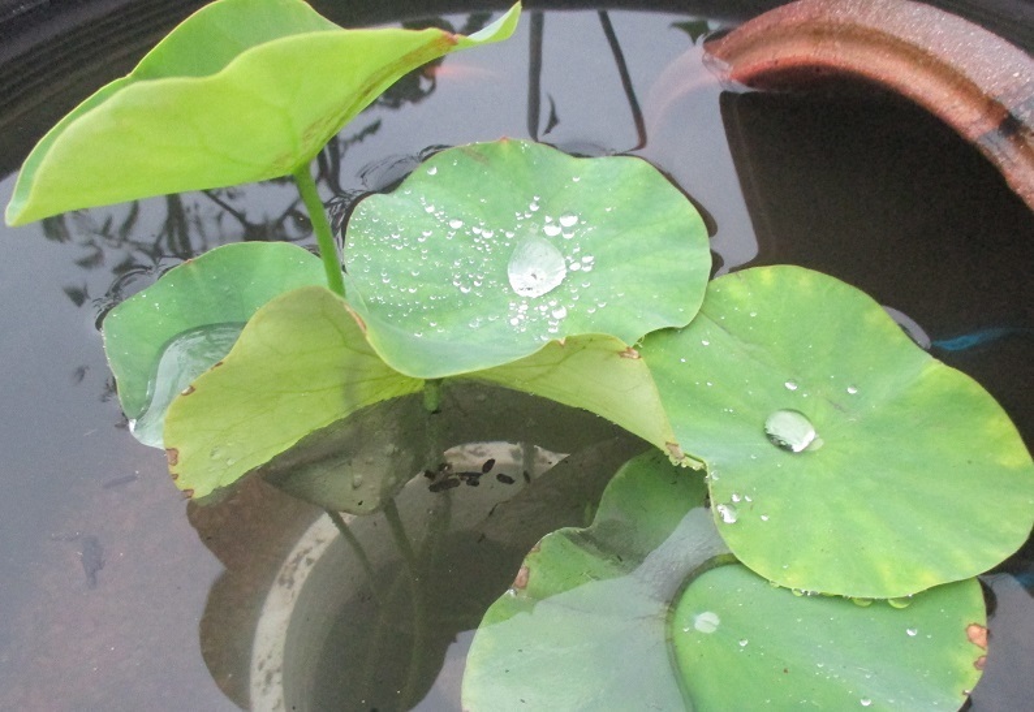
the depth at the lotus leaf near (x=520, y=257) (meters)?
approx. 0.525 m
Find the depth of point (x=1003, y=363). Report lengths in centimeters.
approx. 58.2 cm
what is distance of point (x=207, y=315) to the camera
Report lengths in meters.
approx. 0.526 m
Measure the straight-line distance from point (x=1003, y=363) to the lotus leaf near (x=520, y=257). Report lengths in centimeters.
approx. 25.1 cm
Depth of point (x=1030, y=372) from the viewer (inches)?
approx. 22.7 in
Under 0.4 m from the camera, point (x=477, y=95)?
no
